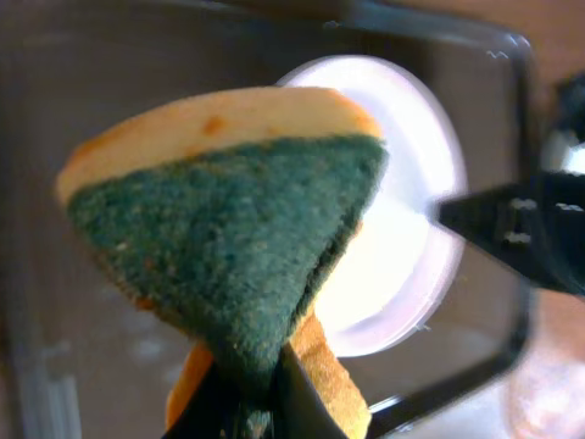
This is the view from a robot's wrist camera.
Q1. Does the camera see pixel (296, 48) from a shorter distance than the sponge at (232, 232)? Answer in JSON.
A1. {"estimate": false}

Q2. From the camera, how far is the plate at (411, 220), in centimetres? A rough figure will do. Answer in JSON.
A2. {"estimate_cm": 30}

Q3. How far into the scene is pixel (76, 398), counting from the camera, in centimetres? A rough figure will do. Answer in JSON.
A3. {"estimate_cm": 18}

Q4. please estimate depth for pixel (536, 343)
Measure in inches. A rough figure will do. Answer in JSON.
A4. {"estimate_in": 16}

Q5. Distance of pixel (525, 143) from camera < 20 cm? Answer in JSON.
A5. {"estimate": false}

